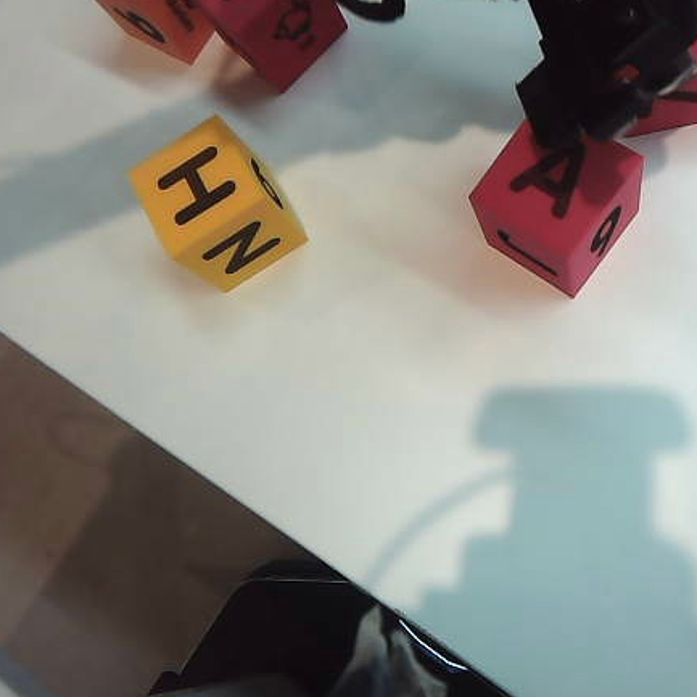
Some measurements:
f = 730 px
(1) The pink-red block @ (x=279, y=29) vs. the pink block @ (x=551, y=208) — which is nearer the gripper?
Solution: the pink block
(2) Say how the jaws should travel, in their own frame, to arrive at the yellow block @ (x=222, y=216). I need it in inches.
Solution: left by 3.8 inches, down by 1.0 inches, forward by 9.6 inches
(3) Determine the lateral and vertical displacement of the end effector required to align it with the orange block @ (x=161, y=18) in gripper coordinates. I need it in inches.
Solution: left by 5.7 inches, up by 1.6 inches
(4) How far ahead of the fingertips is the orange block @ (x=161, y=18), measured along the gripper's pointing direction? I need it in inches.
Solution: 13.5 inches
